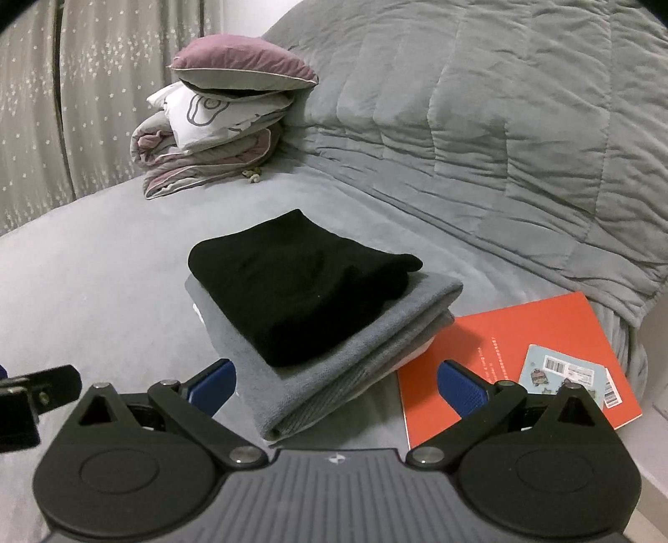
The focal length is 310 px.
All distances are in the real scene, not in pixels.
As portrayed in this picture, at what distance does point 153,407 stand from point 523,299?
0.374 m

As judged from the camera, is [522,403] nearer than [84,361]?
Yes

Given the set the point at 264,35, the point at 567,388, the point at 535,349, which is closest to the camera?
the point at 567,388

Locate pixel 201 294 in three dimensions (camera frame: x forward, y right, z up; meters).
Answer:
(0.310, -0.143, -0.004)

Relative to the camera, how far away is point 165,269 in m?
0.458

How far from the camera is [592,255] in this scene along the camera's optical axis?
0.288 metres

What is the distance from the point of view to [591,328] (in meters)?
0.255

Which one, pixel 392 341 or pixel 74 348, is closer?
pixel 392 341

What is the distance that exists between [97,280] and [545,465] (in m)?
0.626

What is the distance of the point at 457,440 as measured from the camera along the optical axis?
0.060 m

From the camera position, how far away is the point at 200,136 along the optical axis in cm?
78.0

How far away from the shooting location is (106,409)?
67 mm

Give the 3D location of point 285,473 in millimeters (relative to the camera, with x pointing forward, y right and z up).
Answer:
(51, -10, -35)

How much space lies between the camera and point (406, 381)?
0.257 meters

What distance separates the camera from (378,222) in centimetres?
52.3

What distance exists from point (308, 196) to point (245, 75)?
16.75 inches

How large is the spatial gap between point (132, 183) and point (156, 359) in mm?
1307
